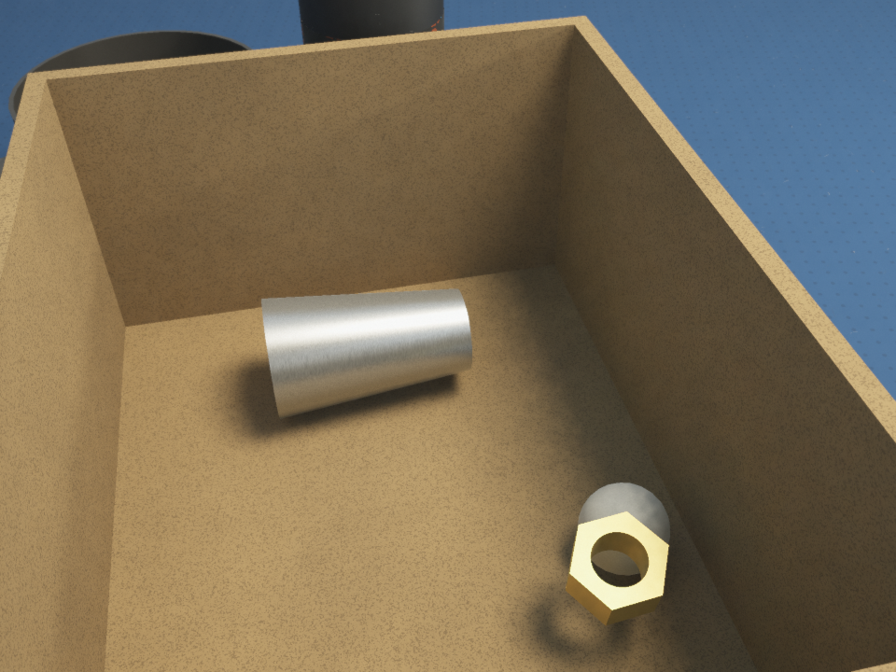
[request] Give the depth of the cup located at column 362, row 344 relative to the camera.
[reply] around 49.1 centimetres
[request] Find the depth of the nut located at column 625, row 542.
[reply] around 40.4 centimetres
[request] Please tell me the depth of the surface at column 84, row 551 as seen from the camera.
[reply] around 40.9 centimetres
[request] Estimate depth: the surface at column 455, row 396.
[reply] around 53.6 centimetres
